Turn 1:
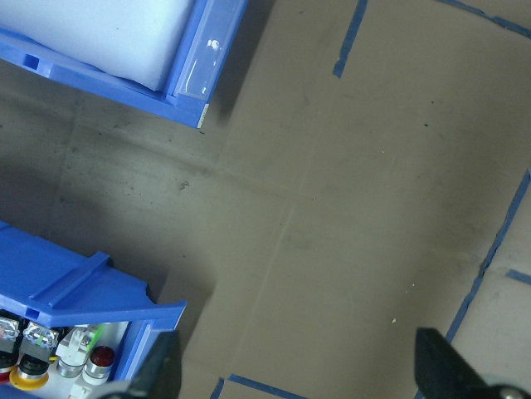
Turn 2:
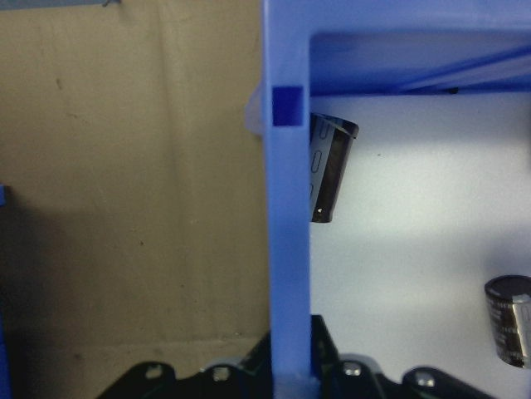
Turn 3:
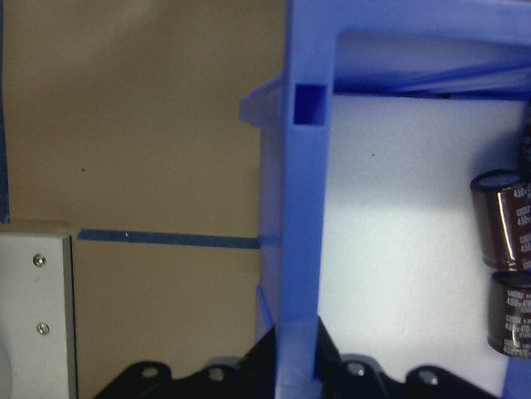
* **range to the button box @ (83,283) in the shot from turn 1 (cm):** 38.2
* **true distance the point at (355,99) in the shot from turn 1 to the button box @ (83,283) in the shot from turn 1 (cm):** 33.7
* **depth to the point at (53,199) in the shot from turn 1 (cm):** 43.3
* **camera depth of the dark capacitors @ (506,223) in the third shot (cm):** 22.4
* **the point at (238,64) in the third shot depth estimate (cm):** 30.8
